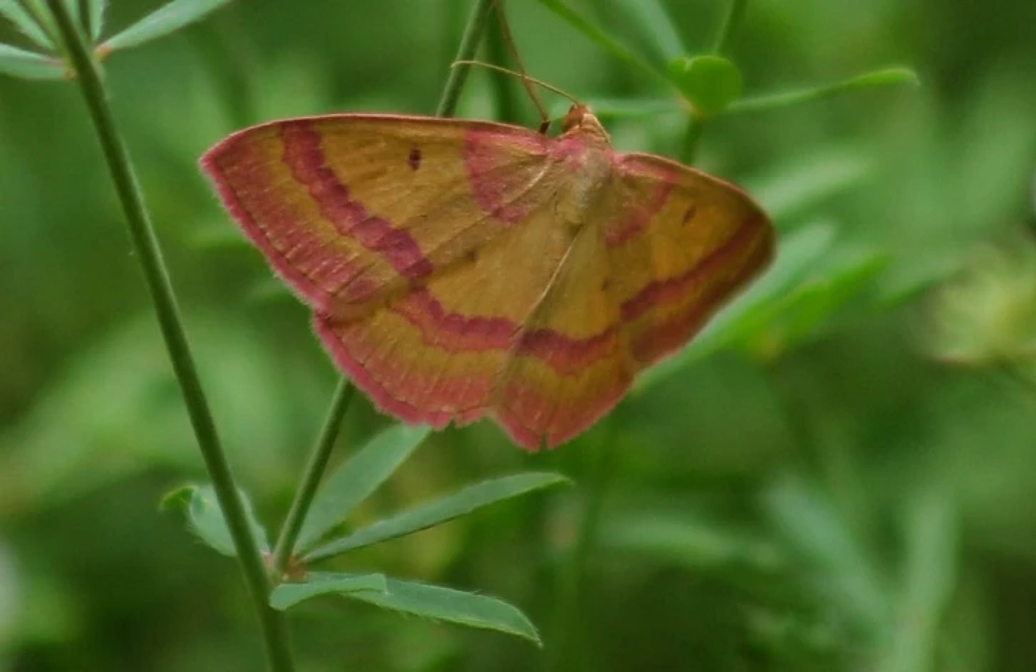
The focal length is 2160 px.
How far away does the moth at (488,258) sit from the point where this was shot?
~0.098 metres

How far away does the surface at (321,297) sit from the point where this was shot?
~0.092 metres

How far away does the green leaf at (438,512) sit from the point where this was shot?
~0.089 metres

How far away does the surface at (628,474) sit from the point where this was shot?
~0.132 metres

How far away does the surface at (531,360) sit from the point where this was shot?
~0.098 metres

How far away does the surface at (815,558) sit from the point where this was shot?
~0.128 metres

